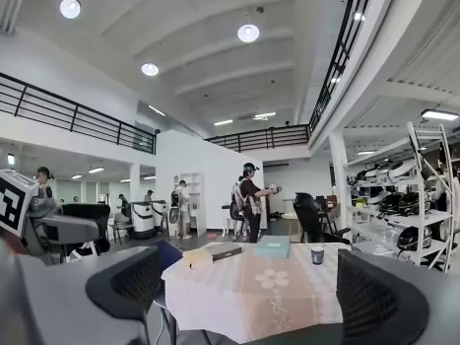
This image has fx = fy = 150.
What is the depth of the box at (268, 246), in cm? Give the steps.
Physical size ≈ 23.6 cm
Edge pixels: (256, 246), (290, 246)
Size in pixels = 290 - 256 = 34 px
Distance from the camera = focal length · physical size / size in pixels = 150 · 23.6 / 34 = 104.1 cm
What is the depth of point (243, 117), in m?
8.60
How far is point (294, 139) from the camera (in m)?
5.68
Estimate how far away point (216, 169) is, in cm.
451.0
